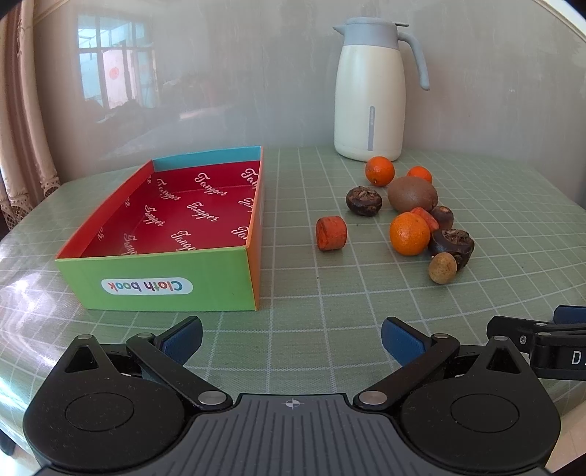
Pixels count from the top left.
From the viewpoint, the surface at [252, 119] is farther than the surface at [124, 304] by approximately 32.9 cm.
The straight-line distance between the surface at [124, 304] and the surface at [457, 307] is 26.5 cm.
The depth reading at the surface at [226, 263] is 16.4 cm.
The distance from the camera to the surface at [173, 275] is 16.8 cm.
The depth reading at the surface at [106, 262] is 15.6 cm.
